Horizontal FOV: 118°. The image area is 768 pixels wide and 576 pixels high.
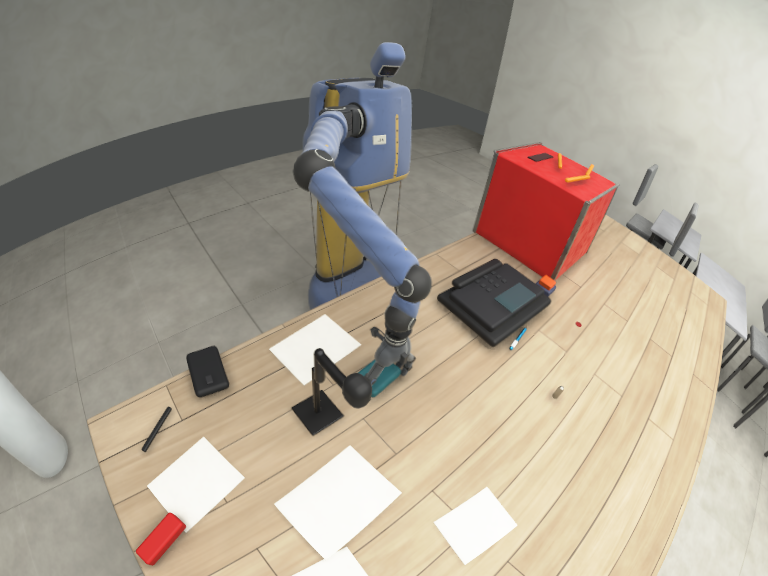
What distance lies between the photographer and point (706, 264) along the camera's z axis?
227.3cm

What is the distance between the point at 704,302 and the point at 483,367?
1688 mm

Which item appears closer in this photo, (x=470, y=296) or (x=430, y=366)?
(x=430, y=366)

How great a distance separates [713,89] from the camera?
7.426 ft

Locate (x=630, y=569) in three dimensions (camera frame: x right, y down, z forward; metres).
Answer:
(0.689, 0.787, 0.661)

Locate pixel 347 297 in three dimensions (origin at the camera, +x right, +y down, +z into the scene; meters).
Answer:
(-0.134, 0.035, 1.359)

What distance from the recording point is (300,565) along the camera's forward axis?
0.674 meters

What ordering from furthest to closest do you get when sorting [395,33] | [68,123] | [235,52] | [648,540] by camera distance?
[395,33] → [235,52] → [68,123] → [648,540]

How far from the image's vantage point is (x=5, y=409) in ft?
2.986

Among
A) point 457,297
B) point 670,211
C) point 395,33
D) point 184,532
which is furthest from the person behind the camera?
point 395,33

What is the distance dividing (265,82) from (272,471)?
6.606m

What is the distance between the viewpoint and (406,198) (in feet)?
11.799

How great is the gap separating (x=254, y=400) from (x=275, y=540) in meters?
0.409

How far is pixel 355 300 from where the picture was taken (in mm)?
1352

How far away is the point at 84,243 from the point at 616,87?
5.550 m

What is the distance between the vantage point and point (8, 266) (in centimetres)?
218.5

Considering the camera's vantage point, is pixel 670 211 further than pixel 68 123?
No

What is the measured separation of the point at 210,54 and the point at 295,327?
5775 mm

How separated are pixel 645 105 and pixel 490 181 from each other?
9.934 feet

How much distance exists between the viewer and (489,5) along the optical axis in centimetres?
580.1

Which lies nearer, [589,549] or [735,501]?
[589,549]

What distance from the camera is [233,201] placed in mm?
3232

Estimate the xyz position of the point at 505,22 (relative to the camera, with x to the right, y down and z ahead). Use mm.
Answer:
(2403, -5252, 5768)
